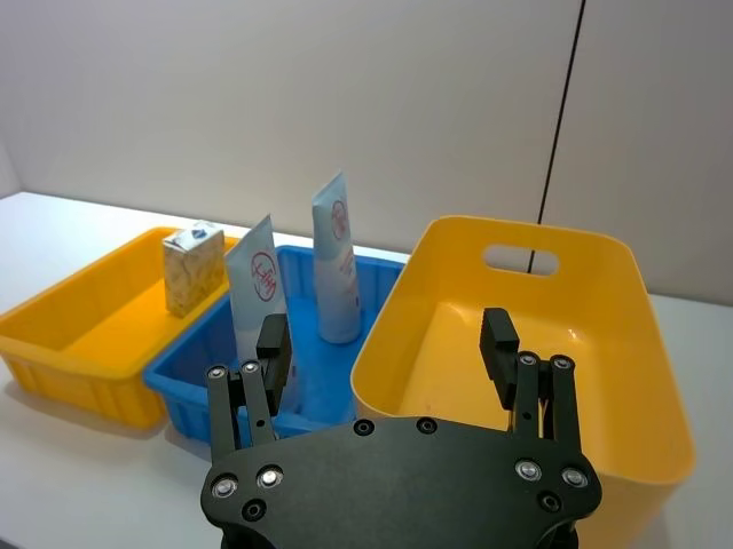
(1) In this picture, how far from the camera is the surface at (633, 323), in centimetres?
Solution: 33.8 cm.
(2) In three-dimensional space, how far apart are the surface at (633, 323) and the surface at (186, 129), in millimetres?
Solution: 613 mm.
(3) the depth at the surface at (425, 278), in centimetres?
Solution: 45.1 cm.
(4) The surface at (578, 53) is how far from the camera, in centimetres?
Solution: 43.2 cm.
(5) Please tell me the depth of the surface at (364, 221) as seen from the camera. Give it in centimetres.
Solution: 62.9 cm.
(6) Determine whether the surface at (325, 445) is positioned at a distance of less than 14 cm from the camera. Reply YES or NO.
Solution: YES.
